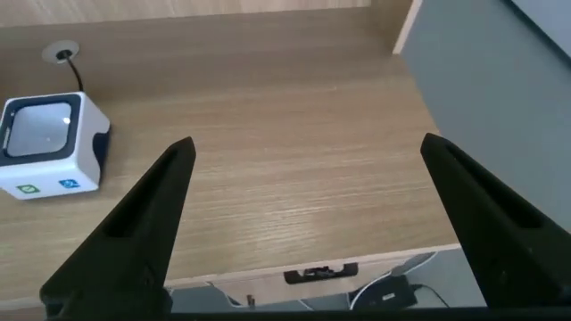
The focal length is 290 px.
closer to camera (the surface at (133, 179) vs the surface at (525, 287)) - the surface at (525, 287)
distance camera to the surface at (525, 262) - 67 mm
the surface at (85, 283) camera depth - 62 mm
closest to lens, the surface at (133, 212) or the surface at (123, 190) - the surface at (133, 212)
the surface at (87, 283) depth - 62 mm
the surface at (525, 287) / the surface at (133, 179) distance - 398 mm
